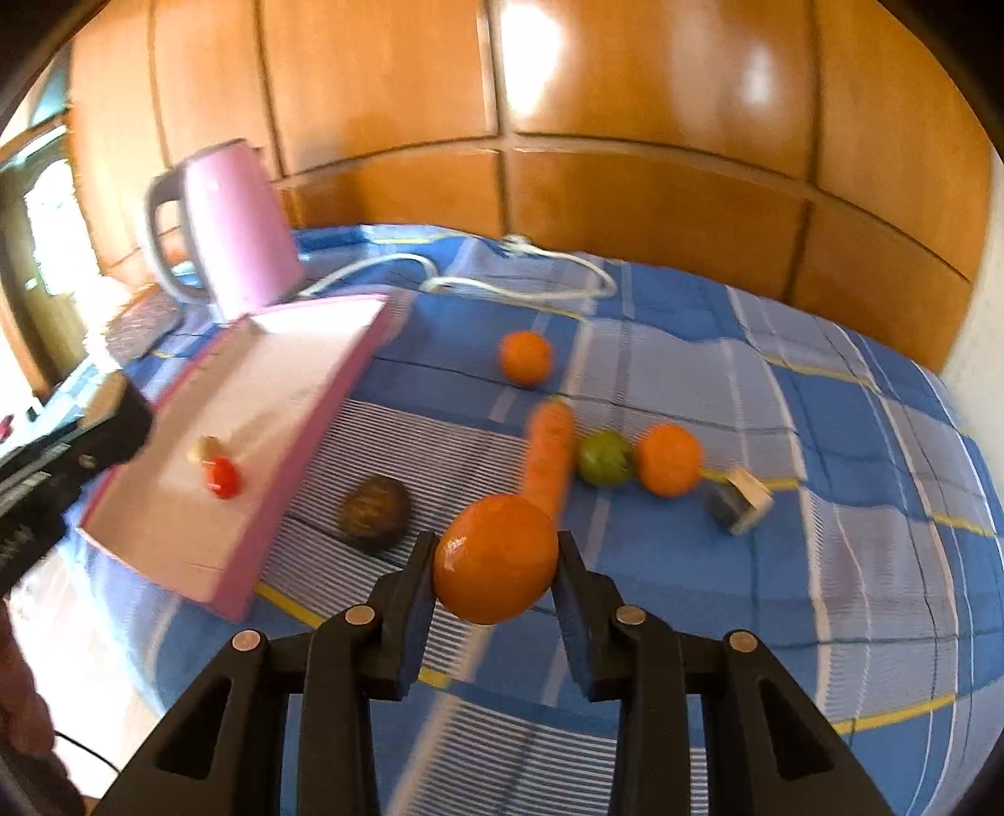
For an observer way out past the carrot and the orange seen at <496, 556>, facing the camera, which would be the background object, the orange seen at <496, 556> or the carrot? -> the orange
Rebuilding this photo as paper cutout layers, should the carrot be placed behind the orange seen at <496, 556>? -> yes
